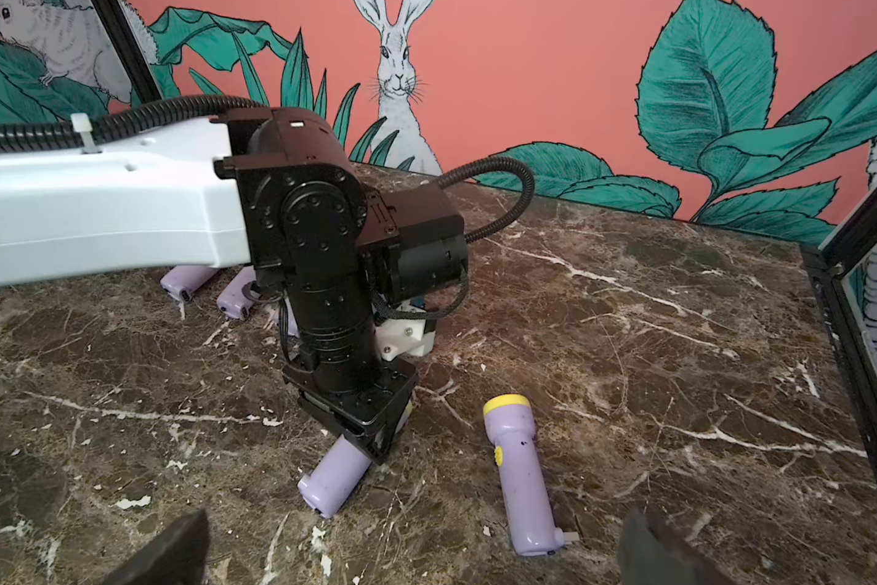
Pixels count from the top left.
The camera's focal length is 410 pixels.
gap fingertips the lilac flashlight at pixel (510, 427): 299 millimeters
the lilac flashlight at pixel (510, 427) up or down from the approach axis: down
